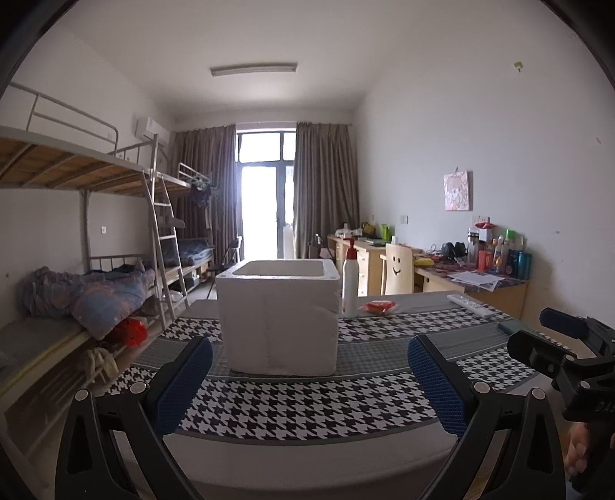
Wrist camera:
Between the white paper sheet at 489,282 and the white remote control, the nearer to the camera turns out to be the white remote control.
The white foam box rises 161mm from the table.
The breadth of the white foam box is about 174mm.
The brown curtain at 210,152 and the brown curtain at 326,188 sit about 2161mm from each other.
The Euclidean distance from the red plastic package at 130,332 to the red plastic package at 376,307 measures 1841mm.
